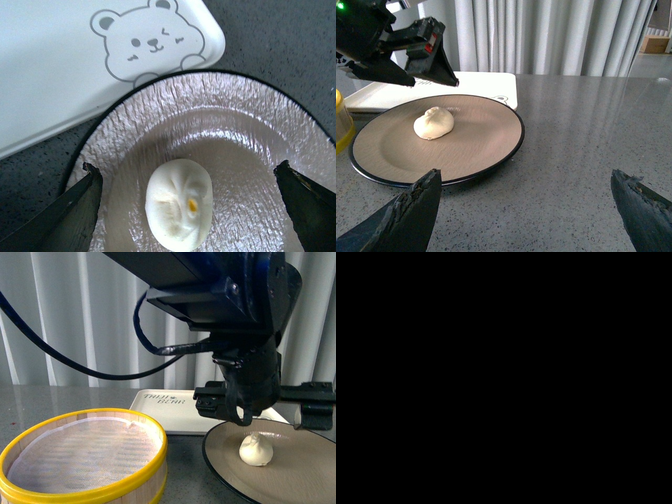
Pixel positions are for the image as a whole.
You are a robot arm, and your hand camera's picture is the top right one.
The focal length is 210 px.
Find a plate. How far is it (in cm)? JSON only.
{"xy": [466, 141], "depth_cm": 30.1}
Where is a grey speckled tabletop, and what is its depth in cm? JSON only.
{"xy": [587, 136], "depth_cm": 36.6}
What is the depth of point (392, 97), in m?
0.499
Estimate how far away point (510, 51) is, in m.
0.659
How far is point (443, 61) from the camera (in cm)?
26.0
